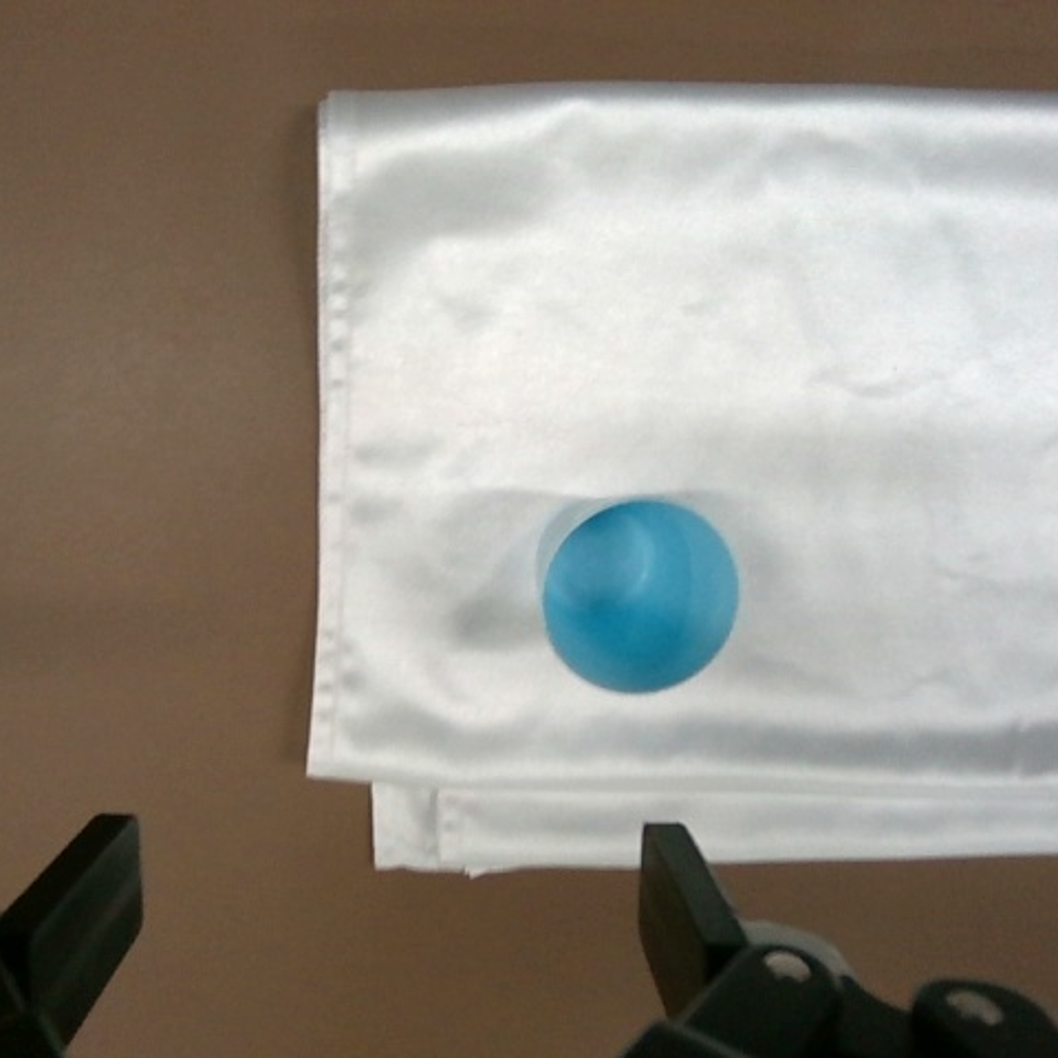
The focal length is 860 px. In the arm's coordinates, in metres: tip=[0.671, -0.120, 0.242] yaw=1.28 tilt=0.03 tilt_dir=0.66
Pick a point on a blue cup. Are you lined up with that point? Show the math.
Blue cup: pixel (642, 618)
Going straight down, the gripper lands at: (409, 616)
Error right in the image ≈ 0.091 m
Error up in the image ≈ 0.011 m
Image right, in the arm's axes = (cos(yaw), sin(yaw)) = (cos(1.28), sin(1.28)) = (0.287, 0.958)
Image up, in the arm's axes = (-sin(yaw), cos(yaw)) = (-0.958, 0.287)
Move = error right × image right + error up × image up = 0.091 × (0.287, 0.958) + 0.011 × (-0.958, 0.287) = (0.016, 0.090) m
Target = tip + move = (0.671, -0.120) + (0.016, 0.090) = (0.687, -0.030) m
Length of the move = √(0.016² + 0.090²) = 0.091 m
Lined up (within 0.02 m)? 0.091 ≥ 0.02, so no
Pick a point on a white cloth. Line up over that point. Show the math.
White cloth: pixel (832, 318)
Going straight down, the gripper lands at: (409, 616)
Error right in the image ≈ 0.197 m
Error up in the image ≈ 0.134 m
Image right, in the arm's axes = (cos(yaw), sin(yaw)) = (cos(1.28), sin(1.28)) = (0.287, 0.958)
Image up, in the arm's axes = (-sin(yaw), cos(yaw)) = (-0.958, 0.287)
Move = error right × image right + error up × image up = 0.197 × (0.287, 0.958) + 0.134 × (-0.958, 0.287) = (-0.072, 0.227) m
Target = tip + move = (0.671, -0.120) + (-0.072, 0.227) = (0.599, 0.107) m
Length of the move = √((-0.072)² + 0.227²) = 0.238 m
Lined up to begin with (within 0.02 m)? 0.238 ≥ 0.02, so no
